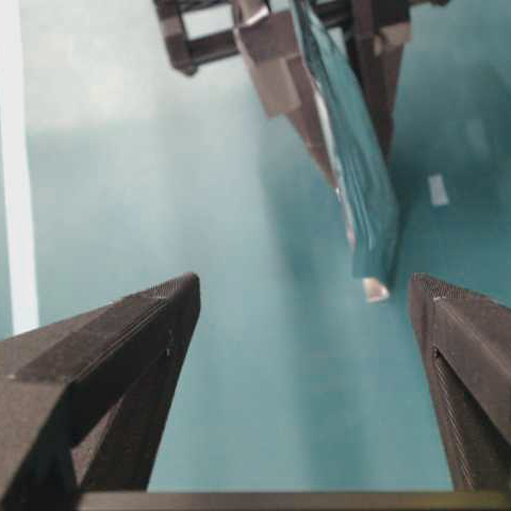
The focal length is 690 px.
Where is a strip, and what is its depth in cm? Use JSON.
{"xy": [13, 160], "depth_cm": 43.5}
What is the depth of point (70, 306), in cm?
40.9
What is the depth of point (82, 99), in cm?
44.0
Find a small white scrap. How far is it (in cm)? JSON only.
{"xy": [438, 191], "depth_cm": 40.2}
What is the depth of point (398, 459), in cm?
37.0
